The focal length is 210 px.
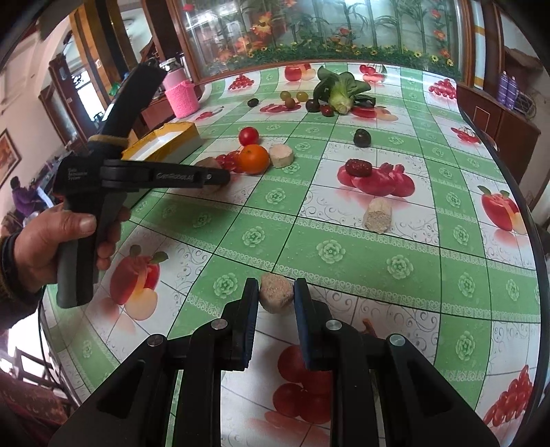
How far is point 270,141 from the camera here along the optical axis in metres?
0.287

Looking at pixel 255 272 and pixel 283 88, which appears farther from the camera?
pixel 283 88

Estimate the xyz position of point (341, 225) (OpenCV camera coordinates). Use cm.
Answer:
(5.9, -0.3, 17.5)

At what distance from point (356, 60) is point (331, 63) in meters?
0.736

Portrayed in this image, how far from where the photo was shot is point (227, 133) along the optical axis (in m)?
0.339

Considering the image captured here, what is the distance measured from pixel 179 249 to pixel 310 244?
12.5 centimetres

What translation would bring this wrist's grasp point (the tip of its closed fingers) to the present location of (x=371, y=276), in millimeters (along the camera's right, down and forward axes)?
(71, -2, 12)

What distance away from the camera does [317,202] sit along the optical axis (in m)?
0.197

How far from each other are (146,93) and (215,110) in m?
0.409

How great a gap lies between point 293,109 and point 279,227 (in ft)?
0.962

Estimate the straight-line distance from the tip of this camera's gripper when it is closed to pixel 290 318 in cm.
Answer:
2.6

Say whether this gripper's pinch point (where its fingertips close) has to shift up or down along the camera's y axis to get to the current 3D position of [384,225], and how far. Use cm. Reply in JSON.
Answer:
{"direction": "up", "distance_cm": 4.0}

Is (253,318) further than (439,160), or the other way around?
(439,160)

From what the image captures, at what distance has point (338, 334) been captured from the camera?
0.070 metres

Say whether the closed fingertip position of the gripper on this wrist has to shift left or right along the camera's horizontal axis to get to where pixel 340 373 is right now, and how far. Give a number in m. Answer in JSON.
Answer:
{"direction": "right", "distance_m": 0.020}

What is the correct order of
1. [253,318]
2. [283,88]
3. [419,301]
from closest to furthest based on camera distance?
1. [253,318]
2. [419,301]
3. [283,88]

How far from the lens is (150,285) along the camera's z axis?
17.1 cm

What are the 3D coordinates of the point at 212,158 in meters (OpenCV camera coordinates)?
(-0.073, -0.085, 0.235)

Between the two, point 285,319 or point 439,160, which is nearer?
point 285,319

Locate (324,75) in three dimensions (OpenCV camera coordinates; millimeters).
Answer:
(95, -284, 307)

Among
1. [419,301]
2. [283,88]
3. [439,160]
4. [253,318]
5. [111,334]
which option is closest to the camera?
[253,318]

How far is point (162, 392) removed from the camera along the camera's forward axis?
0.147 feet

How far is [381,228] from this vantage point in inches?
6.20

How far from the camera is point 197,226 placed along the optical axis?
0.208 meters

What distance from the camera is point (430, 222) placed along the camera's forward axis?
0.156 m

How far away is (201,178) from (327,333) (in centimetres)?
14.0

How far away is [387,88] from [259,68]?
0.997 meters
